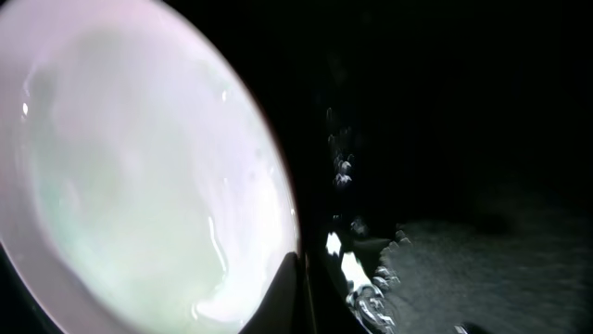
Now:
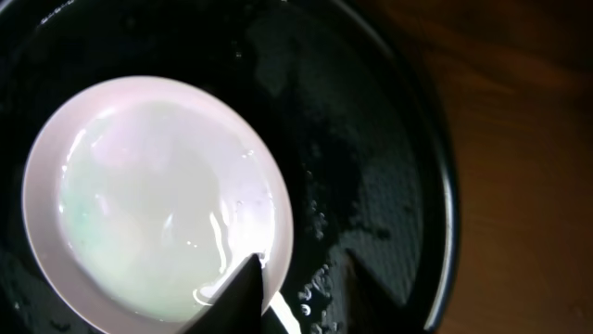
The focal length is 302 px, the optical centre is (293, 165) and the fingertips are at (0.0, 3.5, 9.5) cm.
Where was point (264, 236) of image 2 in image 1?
[269, 230]
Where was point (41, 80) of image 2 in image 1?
out of view
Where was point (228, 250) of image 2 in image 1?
[222, 250]
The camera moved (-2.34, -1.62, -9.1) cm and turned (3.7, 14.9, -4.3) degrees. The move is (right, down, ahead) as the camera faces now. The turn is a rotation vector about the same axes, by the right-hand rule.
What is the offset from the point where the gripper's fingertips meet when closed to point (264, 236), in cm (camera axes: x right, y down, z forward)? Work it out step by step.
In image 1: (269, 230)
Lens distortion: small
With the camera's turn undone = (269, 230) rotated by (-3.7, -14.9, 4.3) degrees = (179, 250)
Parallax in x = 179 - 264 = -85 px
Pixels from centre = 179 - 293 = -114 px
Depth = (focal length * move right - pixels from centre * move ahead) / parallax = (302 * (-2.34) - (-114) * (-9.1)) / (-85) = (-706.68 - 1037.4) / (-85) = -1744.08 / (-85) = 20.5 cm
Right of the camera = (x - centre x) * depth / focal length = (264 - 293) * 20.5 / 302 = -2.0 cm
Down from the camera = (y - centre y) * depth / focal length = (236 - 165) * 20.5 / 302 = 4.8 cm
Offset = (right, down, depth) - fingertips = (-2.0, 4.8, 20.5) - (0.0, 3.5, 9.5) = (-2.0, 1.3, 11.0) cm
Between the fingers? no
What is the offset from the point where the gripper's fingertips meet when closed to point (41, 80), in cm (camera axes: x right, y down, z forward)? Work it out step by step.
In image 1: out of view, so can't triangulate
Estimated depth ≈ 21.2 cm
Right of the camera ≈ -18.0 cm
Down from the camera ≈ -6.1 cm
Offset = (right, down, depth) - fingertips = (-18.0, -6.1, 21.2) - (0.0, 3.5, 9.5) = (-18.0, -9.6, 11.7) cm
Between the fingers? no
